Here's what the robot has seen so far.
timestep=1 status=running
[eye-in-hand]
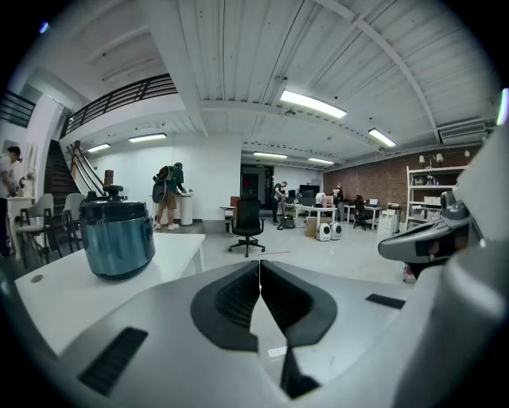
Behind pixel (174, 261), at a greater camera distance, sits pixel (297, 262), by 1.39 m.
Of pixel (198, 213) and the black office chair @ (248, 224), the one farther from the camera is pixel (198, 213).
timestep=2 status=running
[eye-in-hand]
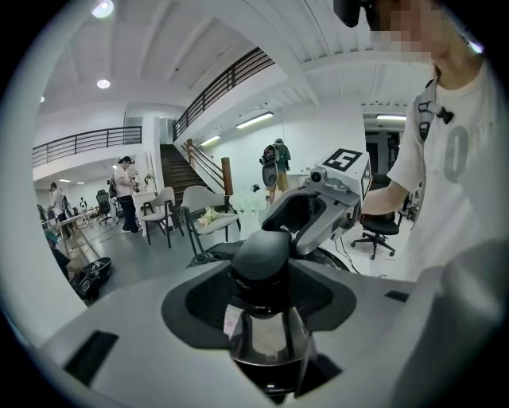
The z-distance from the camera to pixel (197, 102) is 3.14 m.
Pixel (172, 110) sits 4.29 m from the camera.
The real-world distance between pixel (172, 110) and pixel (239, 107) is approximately 4.74 m.
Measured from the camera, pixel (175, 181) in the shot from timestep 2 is 3.00 m away.
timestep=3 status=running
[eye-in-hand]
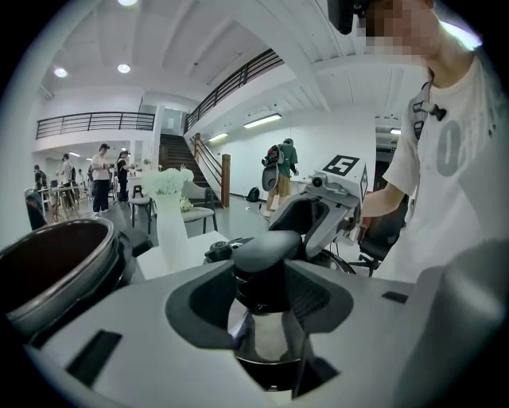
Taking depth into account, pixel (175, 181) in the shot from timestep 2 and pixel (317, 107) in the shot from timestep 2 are 4.18 m apart.
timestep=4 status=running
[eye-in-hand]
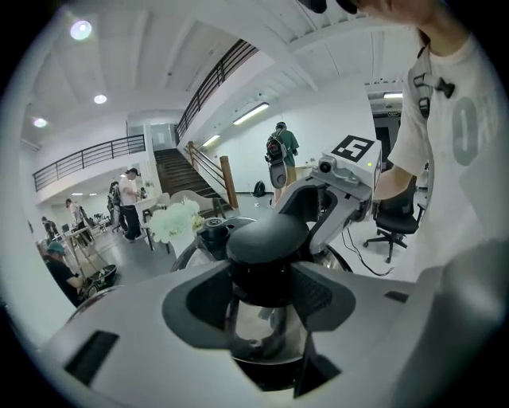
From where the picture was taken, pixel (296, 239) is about 0.10 m away.
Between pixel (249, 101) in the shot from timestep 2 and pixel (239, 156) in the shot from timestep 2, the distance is 2.03 m.
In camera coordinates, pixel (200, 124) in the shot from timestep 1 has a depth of 2.37 m.
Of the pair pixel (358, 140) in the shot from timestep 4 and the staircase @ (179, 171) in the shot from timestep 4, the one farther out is the staircase @ (179, 171) in the shot from timestep 4.
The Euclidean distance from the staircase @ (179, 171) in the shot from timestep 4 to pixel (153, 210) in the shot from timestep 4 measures 2.46 m.
